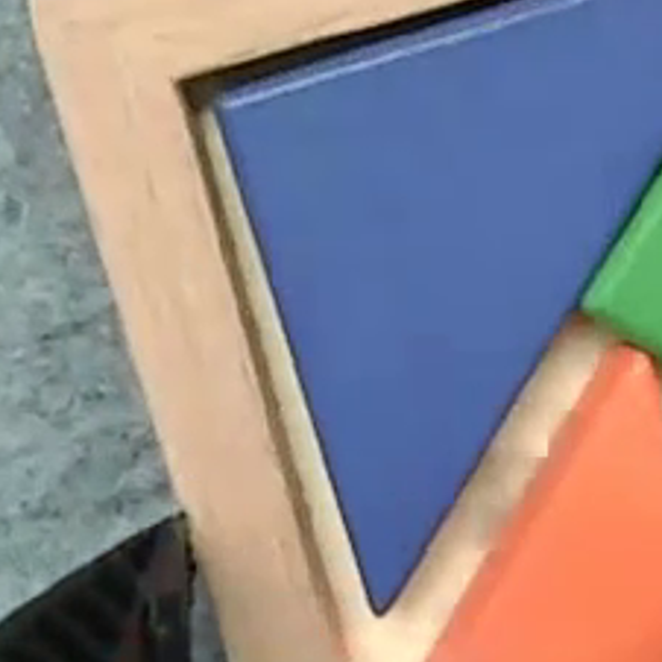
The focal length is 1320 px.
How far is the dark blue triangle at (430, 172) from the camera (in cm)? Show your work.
Physical span ≈ 3.1 cm
Edge pixels: (273, 76), (590, 270)
Apparent span = √((590 - 273)² + (270 - 76)²) = 372 px
Distance = focal length · physical span / apparent span = 1320 · 3.1 / 372 = 11.0 cm
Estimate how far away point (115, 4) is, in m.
0.106
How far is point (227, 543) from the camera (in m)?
0.118
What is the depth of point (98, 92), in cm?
10.8
